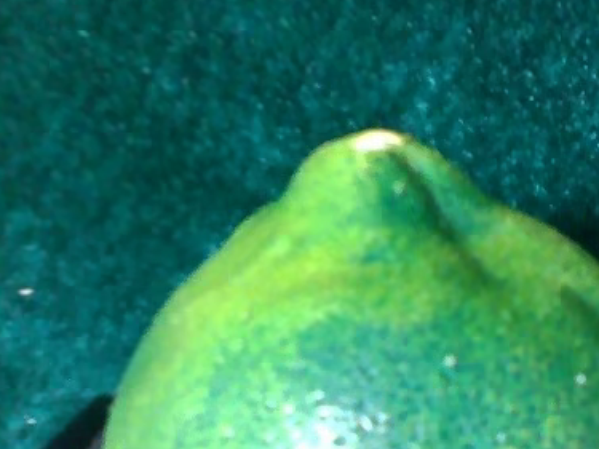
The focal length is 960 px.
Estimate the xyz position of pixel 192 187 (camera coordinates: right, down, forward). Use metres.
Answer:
(-0.020, -0.007, 0.183)

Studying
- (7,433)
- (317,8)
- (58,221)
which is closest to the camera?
(7,433)

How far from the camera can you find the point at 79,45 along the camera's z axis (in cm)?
17.8

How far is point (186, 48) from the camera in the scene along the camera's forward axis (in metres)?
0.175

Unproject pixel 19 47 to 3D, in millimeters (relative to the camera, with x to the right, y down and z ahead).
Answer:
(-51, -33, 181)

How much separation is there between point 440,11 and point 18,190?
8.8 cm

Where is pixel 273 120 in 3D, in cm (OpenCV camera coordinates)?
(-0.5, -1.9, 17.6)

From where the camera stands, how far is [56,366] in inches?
7.93

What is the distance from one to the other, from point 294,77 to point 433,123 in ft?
0.086

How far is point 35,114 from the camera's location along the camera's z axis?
184 millimetres

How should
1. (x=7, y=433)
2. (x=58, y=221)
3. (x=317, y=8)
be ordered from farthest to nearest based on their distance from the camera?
(x=58, y=221), (x=317, y=8), (x=7, y=433)

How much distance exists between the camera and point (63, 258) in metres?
0.193

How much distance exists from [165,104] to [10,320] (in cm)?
5.8

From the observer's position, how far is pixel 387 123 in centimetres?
17.2

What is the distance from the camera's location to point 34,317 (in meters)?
0.199

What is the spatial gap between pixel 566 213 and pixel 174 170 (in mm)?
73

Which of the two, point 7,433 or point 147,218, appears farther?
point 147,218

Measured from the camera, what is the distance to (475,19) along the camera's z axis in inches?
6.44

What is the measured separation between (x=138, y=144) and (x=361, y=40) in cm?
4.7

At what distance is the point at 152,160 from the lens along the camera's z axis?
0.183 metres
